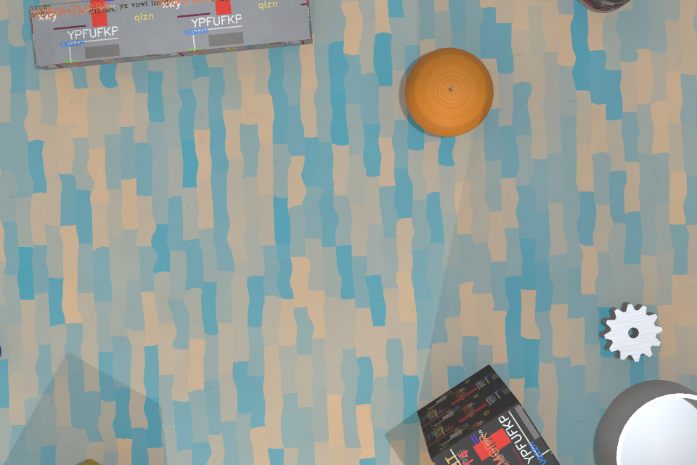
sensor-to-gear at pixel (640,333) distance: 111.6 centimetres.
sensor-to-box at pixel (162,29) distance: 109.6 centimetres.
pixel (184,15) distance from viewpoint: 109.5 centimetres.
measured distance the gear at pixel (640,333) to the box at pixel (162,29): 39.8 centimetres.
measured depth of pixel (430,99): 107.9 centimetres.
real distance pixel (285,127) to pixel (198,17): 10.2 centimetres.
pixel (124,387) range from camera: 113.8 centimetres.
